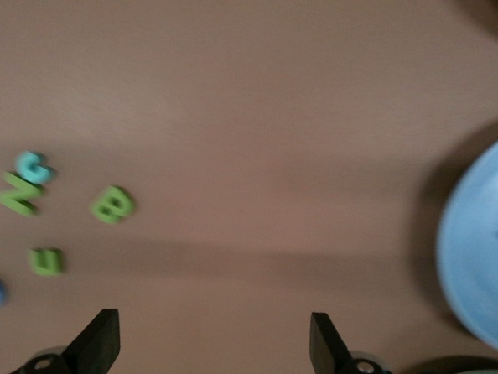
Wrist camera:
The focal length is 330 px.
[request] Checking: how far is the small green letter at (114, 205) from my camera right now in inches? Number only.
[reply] 10.9
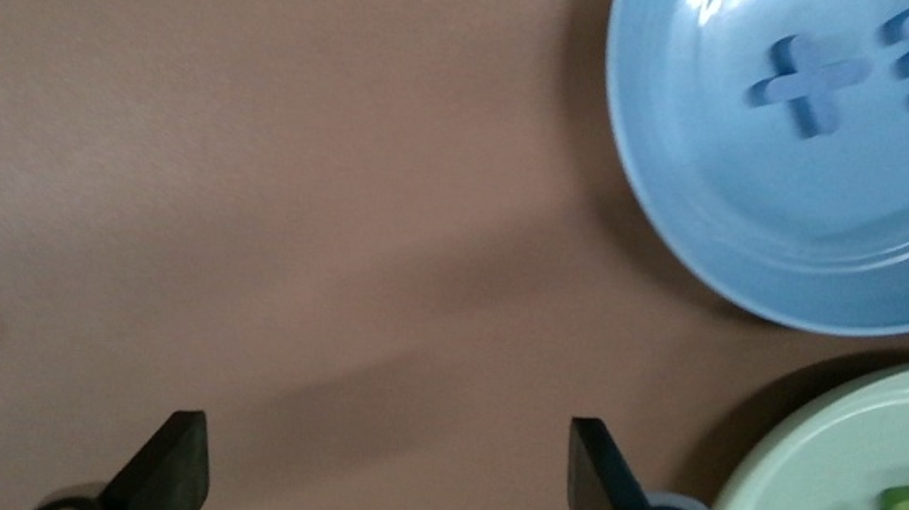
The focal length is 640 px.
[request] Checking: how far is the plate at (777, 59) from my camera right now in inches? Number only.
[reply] 9.0
